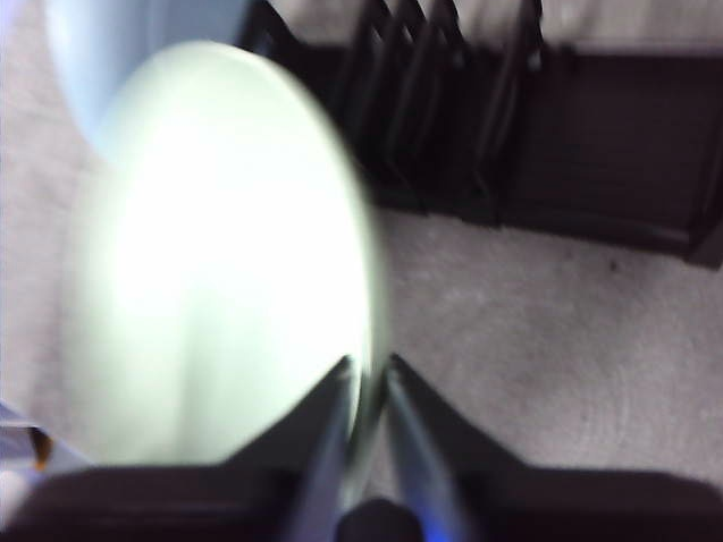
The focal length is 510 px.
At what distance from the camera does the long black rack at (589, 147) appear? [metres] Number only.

0.304

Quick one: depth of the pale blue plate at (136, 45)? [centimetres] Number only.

26.0

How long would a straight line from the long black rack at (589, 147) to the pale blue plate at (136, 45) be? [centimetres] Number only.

25.6

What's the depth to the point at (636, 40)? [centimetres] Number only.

31.0

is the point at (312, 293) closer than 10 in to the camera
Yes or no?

Yes.

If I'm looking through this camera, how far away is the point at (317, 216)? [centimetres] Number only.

16.6

